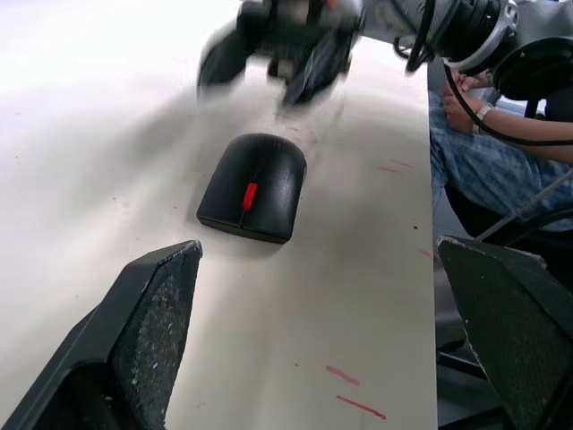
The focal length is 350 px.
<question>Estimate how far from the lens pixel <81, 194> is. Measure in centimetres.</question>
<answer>about 21.4cm</answer>
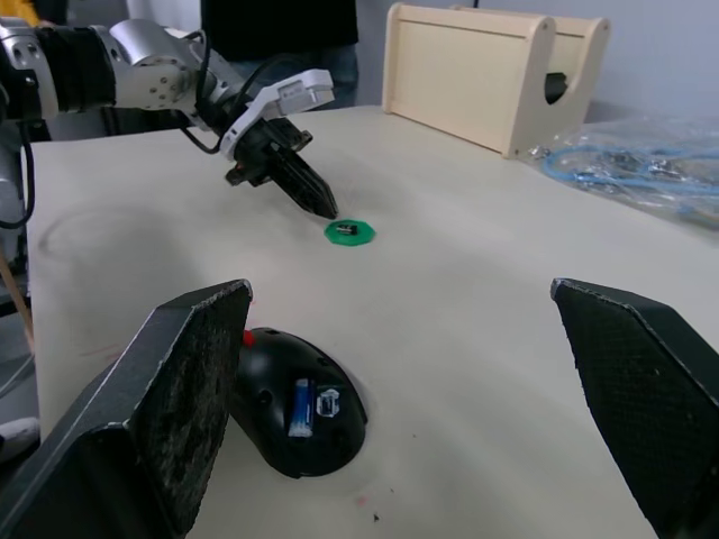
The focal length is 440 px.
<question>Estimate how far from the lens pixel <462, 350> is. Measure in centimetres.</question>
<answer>about 28.6cm</answer>
